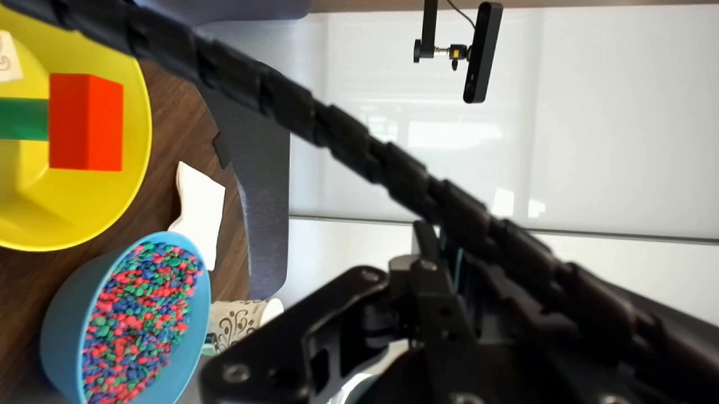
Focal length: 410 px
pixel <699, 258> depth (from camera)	1789 millimetres
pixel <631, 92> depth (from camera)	1670 millimetres
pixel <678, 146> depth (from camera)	1700 millimetres
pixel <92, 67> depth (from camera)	318 millimetres
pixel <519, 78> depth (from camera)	1711 millimetres
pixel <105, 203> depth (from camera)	319 millimetres
